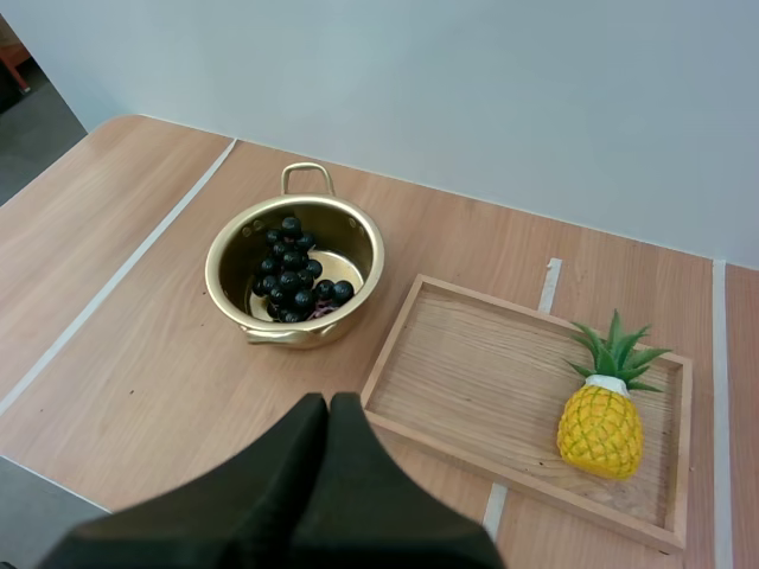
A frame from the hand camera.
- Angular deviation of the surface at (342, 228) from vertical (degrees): 14
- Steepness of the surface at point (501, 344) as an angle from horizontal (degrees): 1
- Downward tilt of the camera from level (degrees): 54
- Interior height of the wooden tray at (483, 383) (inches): 0.6
